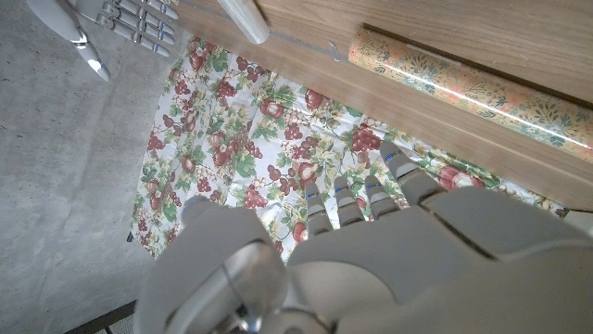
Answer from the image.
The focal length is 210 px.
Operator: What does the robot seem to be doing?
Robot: Handling a printed cloth
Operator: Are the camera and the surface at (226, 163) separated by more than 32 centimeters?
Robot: yes
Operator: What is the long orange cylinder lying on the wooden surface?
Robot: It looks like a roll of patterned paper, perhaps wrapping paper.
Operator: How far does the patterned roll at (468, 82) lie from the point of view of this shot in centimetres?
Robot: 21.0 centimeters
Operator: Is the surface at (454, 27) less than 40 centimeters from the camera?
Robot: yes
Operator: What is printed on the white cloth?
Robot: Red fruit and green leaves
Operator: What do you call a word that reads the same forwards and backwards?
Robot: A word that reads the same in both directions is called a palindrome.
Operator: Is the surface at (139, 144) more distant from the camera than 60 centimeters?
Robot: yes
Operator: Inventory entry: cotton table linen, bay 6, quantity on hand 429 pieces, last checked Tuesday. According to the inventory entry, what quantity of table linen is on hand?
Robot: 429 pieces
